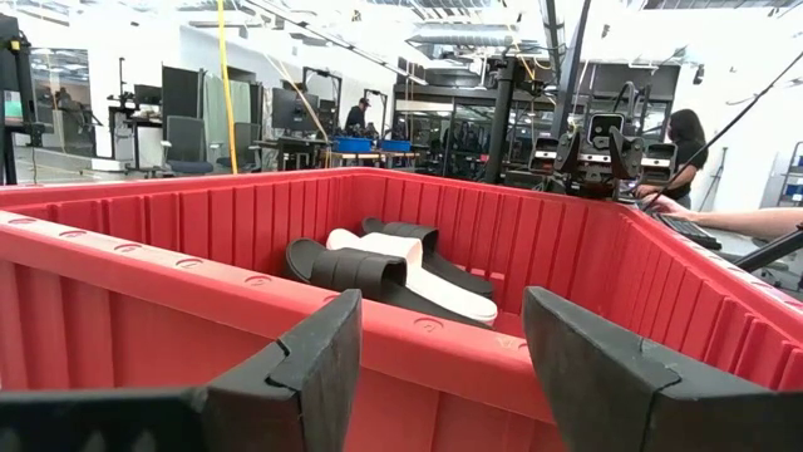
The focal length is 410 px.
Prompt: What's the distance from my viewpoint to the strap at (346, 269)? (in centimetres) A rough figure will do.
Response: around 41 centimetres

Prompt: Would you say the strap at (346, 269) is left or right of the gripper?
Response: left

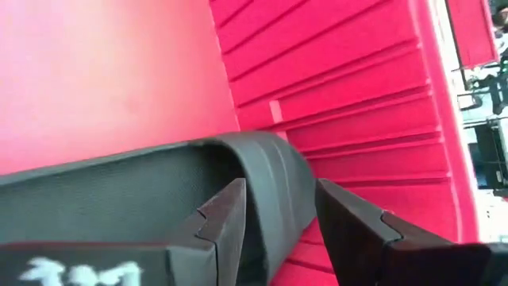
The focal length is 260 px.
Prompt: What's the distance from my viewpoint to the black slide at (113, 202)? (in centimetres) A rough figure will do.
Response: around 15 centimetres

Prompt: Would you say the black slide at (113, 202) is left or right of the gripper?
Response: left

